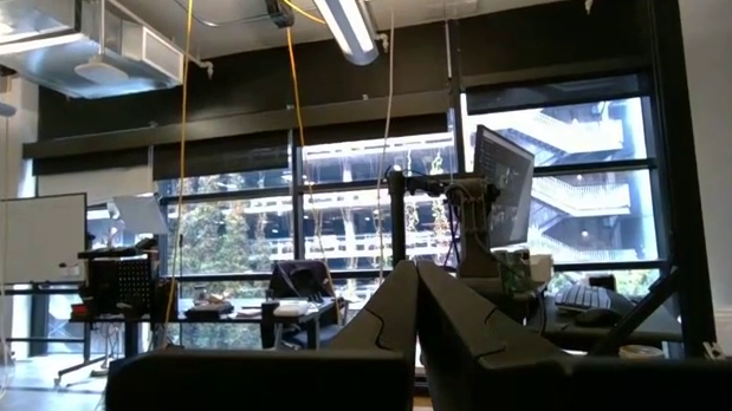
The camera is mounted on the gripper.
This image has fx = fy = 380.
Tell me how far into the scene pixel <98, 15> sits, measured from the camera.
Approx. 2.91 m

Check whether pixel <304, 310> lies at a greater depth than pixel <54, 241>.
No

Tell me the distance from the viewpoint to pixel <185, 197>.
Approx. 3.67 m

